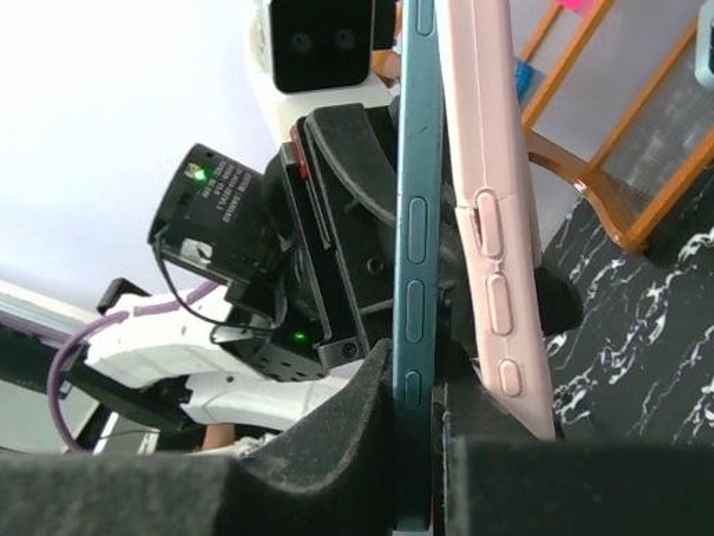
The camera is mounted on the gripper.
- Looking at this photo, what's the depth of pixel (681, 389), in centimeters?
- 40.9 cm
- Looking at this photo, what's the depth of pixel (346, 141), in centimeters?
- 22.0 cm
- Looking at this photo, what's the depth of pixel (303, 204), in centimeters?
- 24.0 cm
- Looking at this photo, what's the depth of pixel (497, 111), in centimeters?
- 10.1 cm
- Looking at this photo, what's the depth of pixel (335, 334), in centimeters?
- 23.5 cm
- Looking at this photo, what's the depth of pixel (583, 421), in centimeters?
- 50.9 cm
